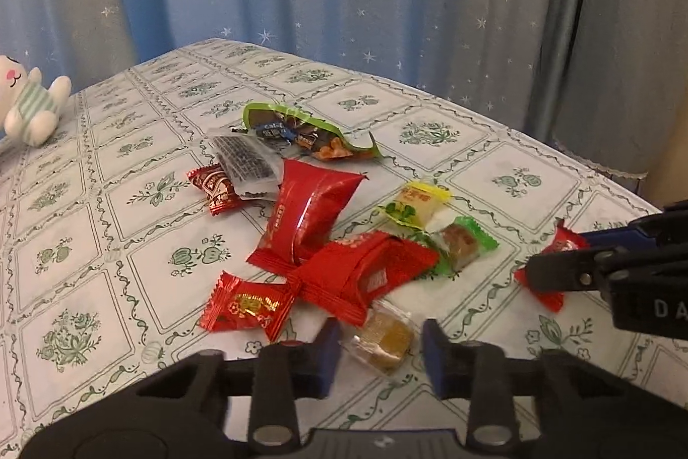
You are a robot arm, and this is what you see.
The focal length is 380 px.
quick one: does the large red packet move right or left to get to the small red gold-printed candy at (248, 308)?
left
Which side of the image would the green-wrapped brown candy at (457, 243) move toward on its way to the small red gold-printed candy at (248, 308), the left or the right?
left
The small red gold-printed candy at (248, 308) is the destination. Which way should the yellow-wrapped candy at (417, 203) be pushed: left or right?
left
